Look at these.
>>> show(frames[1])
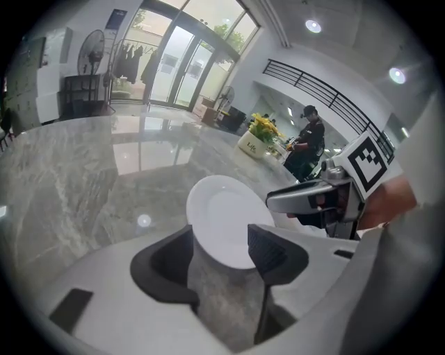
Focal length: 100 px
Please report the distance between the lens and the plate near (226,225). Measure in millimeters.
152 millimetres.
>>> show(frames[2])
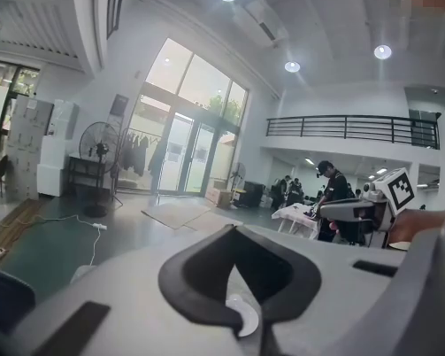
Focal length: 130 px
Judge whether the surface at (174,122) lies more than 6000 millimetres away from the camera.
No.
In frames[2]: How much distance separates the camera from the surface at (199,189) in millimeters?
4436 millimetres.
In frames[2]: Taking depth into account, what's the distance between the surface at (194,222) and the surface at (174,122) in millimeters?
2626 millimetres.
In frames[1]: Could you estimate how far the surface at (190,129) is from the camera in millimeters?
358 millimetres.
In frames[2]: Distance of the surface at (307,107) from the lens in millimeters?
3957 millimetres.
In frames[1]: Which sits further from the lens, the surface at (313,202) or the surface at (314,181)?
The surface at (314,181).
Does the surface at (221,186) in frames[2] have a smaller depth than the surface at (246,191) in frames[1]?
No.
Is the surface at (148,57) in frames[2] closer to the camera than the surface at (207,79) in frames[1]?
Yes.
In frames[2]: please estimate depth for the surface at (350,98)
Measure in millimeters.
2725 millimetres.
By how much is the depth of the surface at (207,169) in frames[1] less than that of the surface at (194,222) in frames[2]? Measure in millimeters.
2358 millimetres.
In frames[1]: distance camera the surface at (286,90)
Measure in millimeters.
2917 millimetres.
